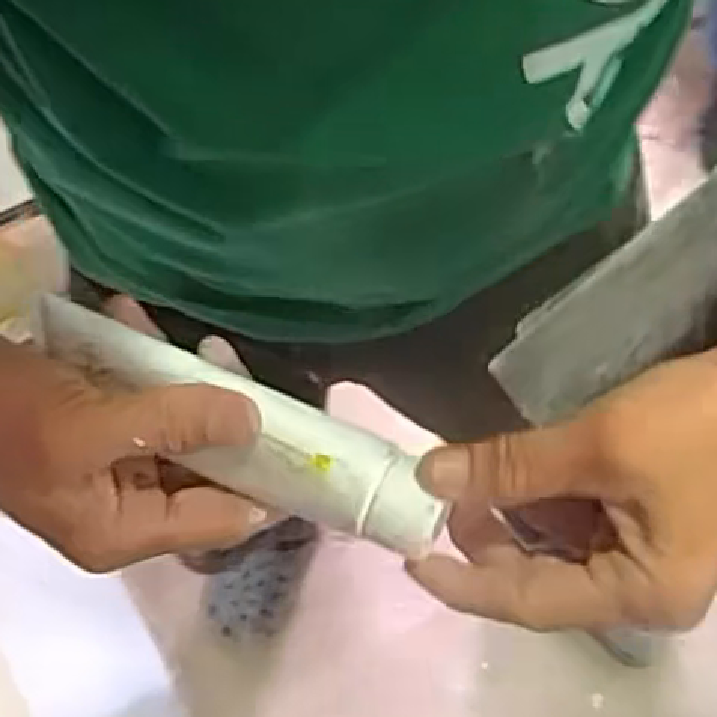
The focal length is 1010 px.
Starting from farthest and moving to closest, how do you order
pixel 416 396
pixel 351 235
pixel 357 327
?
pixel 416 396
pixel 357 327
pixel 351 235

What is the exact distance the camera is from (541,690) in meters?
1.250

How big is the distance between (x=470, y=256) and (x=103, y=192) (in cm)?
16.3

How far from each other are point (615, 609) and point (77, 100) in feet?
0.871

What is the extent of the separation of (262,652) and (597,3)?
1.087 m

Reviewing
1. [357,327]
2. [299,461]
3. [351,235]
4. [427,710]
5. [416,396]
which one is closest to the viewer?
[299,461]

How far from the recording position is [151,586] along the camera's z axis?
1288mm

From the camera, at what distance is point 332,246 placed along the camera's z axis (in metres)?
0.407

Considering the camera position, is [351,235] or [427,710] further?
[427,710]

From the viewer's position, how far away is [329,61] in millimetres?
321

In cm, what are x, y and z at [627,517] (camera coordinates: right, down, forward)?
(8.3, 4.9, 30.5)

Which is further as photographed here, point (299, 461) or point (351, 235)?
point (351, 235)

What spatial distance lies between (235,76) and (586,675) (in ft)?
3.584

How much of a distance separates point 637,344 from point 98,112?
0.700ft

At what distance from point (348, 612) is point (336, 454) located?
3.296 ft

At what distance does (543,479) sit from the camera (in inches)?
12.16

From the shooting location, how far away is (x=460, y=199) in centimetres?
39.5

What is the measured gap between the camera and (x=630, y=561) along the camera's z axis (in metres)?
0.301

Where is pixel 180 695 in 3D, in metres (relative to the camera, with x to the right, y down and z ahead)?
(-0.217, 0.411, 1.237)

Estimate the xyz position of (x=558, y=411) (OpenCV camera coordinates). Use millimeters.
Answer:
(63, 17, 313)

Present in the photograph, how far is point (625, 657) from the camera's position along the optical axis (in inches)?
48.85

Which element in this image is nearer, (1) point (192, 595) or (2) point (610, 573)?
(2) point (610, 573)

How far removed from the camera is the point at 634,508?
11.94 inches
